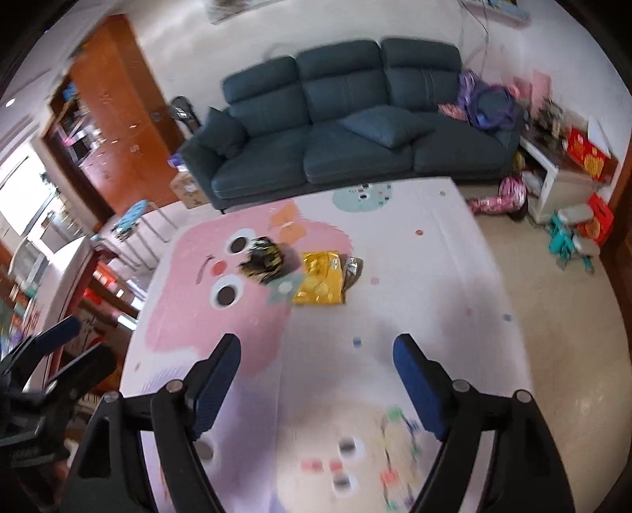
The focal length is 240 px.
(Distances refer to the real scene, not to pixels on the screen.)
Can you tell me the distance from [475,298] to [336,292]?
7.45 inches

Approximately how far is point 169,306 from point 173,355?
0.354 feet

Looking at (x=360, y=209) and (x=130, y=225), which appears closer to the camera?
(x=360, y=209)

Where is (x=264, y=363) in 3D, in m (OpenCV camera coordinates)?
(-0.068, 0.118, 0.291)

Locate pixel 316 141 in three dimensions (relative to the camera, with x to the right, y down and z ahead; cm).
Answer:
(-0.3, -76.8, 127.1)

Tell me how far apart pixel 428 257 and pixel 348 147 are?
3.254ft

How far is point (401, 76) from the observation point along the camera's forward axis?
3.680 ft

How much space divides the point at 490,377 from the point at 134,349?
574 mm

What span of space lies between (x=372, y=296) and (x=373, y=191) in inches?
8.89

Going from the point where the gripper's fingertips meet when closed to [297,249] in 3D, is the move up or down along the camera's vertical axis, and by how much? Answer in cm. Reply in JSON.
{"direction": "up", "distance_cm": 7.4}

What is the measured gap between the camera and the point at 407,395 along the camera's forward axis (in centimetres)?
22.7

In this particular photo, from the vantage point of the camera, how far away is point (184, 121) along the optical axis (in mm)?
1659

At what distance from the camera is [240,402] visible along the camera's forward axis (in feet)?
0.867

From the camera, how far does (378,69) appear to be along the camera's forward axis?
1.153 meters

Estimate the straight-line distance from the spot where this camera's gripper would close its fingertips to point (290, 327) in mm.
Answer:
191

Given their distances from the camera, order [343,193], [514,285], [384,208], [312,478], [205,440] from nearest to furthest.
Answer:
1. [312,478]
2. [205,440]
3. [384,208]
4. [343,193]
5. [514,285]

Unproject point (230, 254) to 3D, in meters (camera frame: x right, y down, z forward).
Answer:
(-0.159, -0.032, 0.428)

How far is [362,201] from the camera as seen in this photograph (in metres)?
0.425

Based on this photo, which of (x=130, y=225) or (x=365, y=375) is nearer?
(x=365, y=375)

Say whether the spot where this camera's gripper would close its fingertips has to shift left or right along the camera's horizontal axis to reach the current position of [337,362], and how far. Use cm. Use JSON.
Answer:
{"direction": "right", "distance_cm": 2.4}

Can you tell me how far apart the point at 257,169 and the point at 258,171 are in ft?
0.058

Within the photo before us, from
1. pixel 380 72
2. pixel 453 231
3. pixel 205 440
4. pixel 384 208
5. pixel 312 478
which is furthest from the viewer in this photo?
pixel 380 72

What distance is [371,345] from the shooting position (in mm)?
273

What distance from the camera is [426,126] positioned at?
3.289 ft

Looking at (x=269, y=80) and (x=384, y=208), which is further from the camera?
(x=269, y=80)

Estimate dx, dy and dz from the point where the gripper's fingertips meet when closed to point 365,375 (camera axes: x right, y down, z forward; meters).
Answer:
(0.055, 0.081, 0.124)

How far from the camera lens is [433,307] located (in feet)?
0.914
